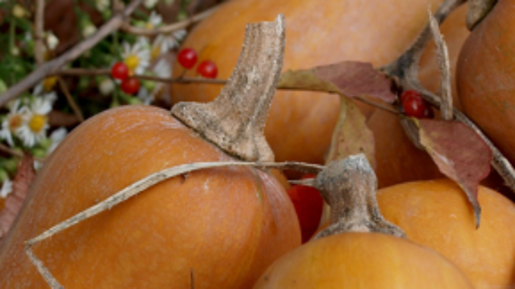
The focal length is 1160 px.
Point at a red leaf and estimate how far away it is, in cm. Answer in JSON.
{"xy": [457, 154], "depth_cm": 41.2}
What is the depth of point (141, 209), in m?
0.375
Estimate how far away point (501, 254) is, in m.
0.405
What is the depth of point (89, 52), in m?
0.613
